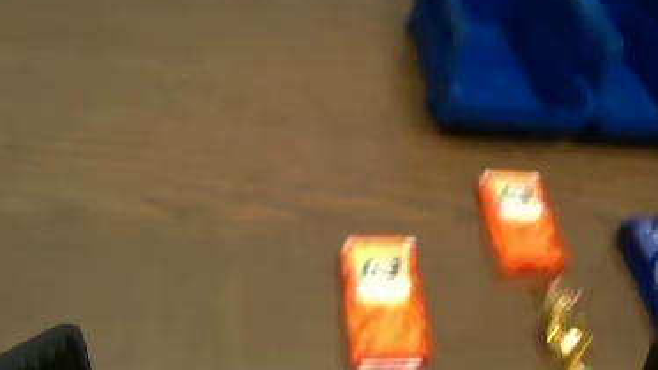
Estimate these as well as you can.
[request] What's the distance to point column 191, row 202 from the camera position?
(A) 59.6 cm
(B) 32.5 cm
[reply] B
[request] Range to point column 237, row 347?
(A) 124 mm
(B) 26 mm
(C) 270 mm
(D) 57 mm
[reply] C
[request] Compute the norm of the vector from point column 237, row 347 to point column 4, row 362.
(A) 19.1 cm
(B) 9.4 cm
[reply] A
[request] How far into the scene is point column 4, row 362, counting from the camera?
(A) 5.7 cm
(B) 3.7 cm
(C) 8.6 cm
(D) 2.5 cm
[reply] C
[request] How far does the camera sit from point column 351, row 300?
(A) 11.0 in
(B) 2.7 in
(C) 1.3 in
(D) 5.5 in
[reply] A
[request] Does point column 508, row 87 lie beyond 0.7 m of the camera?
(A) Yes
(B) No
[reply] B
